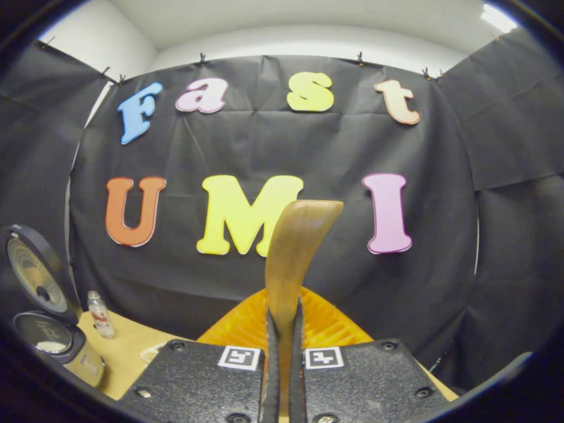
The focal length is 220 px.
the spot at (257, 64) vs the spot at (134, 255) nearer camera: the spot at (134, 255)
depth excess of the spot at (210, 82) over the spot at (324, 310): 70.1 cm
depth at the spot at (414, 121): 75.5 cm
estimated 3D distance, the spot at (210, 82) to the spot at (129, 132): 46.8 cm
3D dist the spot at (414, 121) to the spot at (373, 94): 24.0 cm
